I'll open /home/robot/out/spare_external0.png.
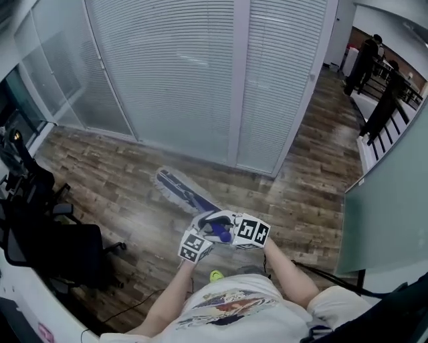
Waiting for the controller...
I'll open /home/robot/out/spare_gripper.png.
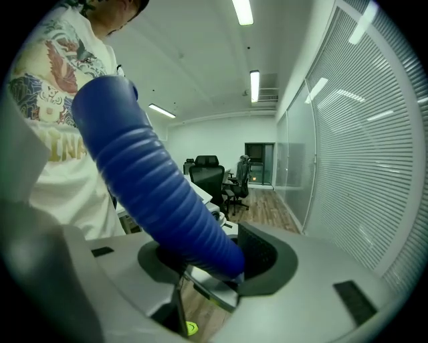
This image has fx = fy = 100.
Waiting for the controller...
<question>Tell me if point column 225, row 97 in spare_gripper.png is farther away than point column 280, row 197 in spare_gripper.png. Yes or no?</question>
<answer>Yes.</answer>
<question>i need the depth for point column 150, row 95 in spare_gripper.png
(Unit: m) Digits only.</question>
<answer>2.78</answer>
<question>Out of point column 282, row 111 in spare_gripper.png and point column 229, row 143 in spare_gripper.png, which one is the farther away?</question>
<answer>point column 229, row 143 in spare_gripper.png</answer>
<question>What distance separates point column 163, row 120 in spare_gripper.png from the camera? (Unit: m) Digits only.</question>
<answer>4.50</answer>
